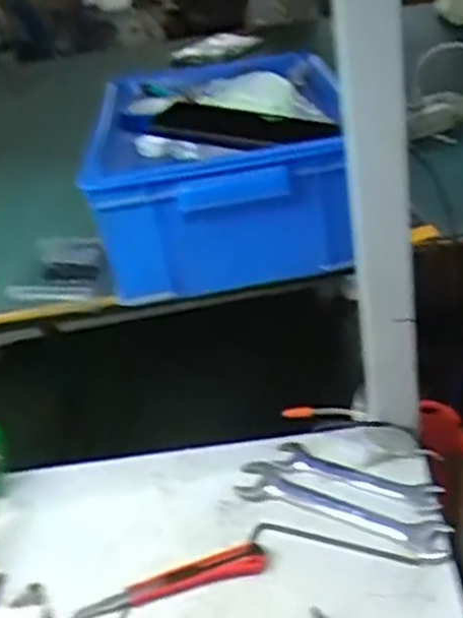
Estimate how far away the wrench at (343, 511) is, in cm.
64.3
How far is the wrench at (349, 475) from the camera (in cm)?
66.8
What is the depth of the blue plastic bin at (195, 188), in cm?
77.3
